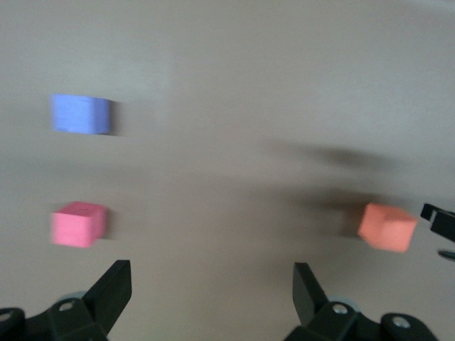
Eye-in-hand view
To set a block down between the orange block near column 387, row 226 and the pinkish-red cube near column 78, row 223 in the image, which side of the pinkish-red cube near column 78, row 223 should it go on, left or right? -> Right.
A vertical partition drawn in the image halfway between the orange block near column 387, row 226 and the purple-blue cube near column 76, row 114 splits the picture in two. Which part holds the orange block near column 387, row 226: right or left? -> Right.
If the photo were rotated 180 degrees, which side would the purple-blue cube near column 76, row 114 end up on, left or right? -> Right.
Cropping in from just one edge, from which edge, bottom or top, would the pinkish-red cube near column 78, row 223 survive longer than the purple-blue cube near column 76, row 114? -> Top.
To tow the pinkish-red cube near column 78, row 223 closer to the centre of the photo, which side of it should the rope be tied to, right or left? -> Right.
